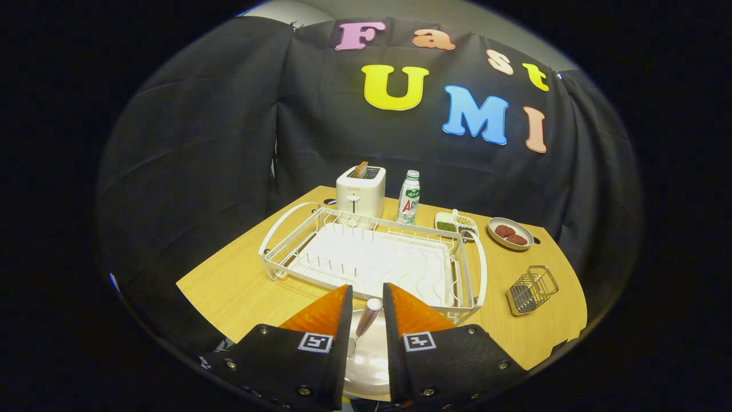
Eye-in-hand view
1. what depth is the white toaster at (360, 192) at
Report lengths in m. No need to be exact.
It's roughly 0.47 m from the lens.
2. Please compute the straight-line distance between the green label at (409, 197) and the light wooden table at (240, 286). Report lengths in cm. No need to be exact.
Looks like 49 cm.
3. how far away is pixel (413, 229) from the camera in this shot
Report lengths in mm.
Estimated at 452 mm.
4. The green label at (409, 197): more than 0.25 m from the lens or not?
Yes
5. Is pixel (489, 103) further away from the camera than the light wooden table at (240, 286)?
Yes
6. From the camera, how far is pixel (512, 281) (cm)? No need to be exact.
Roughly 32 cm from the viewpoint.
